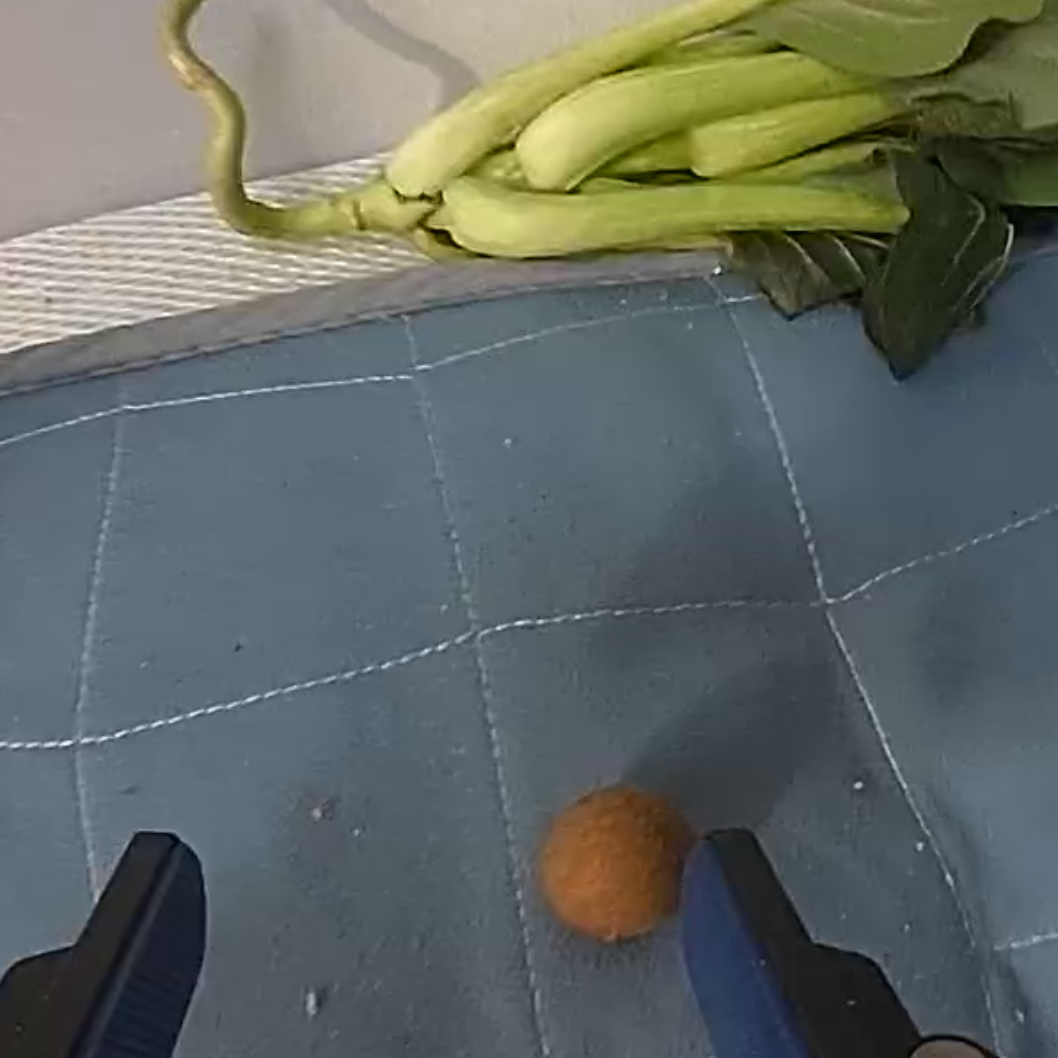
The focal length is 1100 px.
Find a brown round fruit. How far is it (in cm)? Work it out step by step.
Pixel: (607, 863)
Edge pixels: (589, 937), (638, 789)
Apparent span = sqrt((638 - 589)^2 + (937 - 789)^2) = 156 px
Real span: about 2.1 cm
Depth = focal length * real span / apparent span = 1100 * 2.1 / 156 = 14.8 cm
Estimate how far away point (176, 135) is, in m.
0.256
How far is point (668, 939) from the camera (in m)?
0.151
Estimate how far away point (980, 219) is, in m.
0.183
